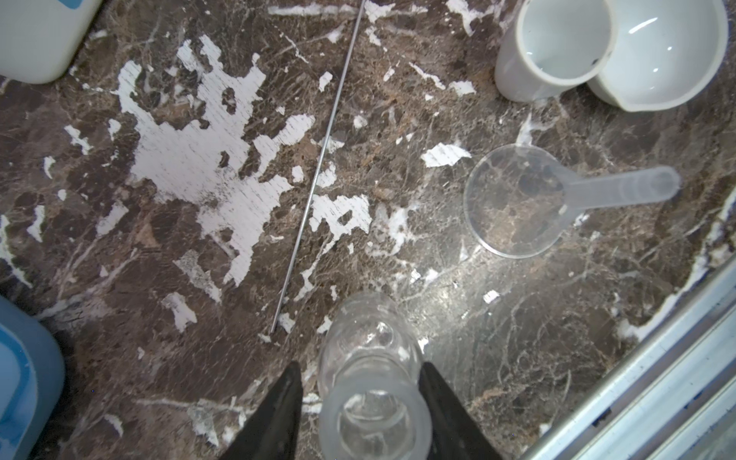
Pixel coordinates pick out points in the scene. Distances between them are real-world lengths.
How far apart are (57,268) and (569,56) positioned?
313 mm

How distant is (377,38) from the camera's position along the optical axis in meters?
0.152

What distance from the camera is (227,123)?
0.156 metres

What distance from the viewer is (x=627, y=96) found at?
0.435ft

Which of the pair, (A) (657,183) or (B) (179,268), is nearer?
(A) (657,183)

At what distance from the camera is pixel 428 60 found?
5.95 inches

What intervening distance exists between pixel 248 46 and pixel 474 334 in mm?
210

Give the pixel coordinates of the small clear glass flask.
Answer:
(369, 342)

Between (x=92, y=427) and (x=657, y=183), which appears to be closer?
(x=657, y=183)

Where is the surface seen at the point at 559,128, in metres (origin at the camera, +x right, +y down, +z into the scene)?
(0.118, -0.055, 0.150)

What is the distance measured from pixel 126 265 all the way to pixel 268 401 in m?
0.148

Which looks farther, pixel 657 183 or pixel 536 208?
pixel 536 208

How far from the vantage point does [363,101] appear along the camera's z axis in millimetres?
153

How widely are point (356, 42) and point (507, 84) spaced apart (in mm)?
87

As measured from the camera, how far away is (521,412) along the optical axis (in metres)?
0.155

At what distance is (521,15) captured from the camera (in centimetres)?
11.3

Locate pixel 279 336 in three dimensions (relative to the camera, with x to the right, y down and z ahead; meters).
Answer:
(-0.048, 0.062, 0.158)

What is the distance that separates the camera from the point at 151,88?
0.156m
